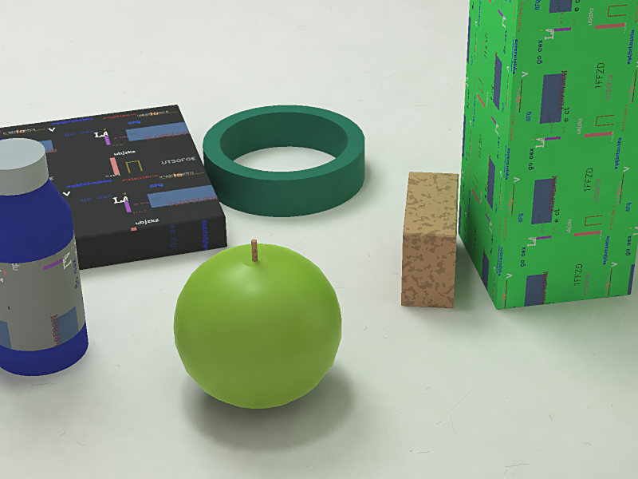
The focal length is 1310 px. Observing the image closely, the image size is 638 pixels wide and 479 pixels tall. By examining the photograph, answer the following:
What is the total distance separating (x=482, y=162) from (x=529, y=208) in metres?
0.04

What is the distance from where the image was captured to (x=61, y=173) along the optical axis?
0.75 m

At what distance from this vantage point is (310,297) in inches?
22.48

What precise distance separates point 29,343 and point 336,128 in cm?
25.9

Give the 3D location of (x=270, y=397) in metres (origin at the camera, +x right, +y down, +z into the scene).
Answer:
(-0.021, 0.069, 0.573)

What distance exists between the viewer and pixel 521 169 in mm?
623

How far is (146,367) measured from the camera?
628 millimetres

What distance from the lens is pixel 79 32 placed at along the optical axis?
0.98m

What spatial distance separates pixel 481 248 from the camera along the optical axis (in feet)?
2.24

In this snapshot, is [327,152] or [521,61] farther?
[327,152]

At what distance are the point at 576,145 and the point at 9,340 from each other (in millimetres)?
283

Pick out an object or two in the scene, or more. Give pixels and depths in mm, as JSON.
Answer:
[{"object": "box", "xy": [430, 240], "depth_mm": 646}]

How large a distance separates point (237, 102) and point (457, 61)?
16.4cm

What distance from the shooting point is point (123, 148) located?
776 mm

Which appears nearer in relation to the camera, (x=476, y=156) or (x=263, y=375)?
(x=263, y=375)

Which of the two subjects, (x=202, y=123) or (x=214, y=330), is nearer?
(x=214, y=330)

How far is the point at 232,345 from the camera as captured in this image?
0.56m

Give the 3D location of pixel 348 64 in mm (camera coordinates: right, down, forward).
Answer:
(21, -123, 923)
